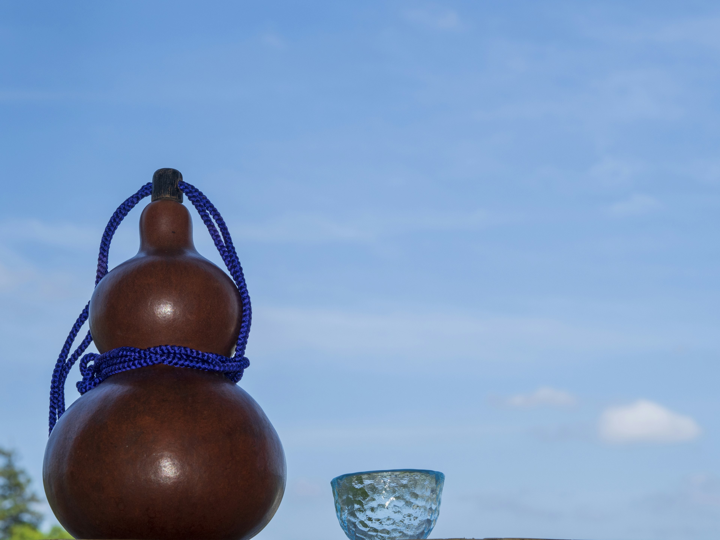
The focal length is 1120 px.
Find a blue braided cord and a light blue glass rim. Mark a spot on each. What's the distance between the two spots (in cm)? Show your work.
Blue braided cord: pixel (159, 352), depth ≈ 60.8 cm
Light blue glass rim: pixel (391, 470), depth ≈ 60.0 cm
Gap in the image plane ≈ 14.1 cm
Depth gap = 60.8 - 60.0 = 0.8 cm
Straight-line distance = √(gap in the image plane² + depth gap²) = √(14.1² + 0.8²) = 14.1 cm
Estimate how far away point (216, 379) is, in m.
0.62
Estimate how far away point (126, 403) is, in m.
0.59
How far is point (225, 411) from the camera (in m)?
0.59
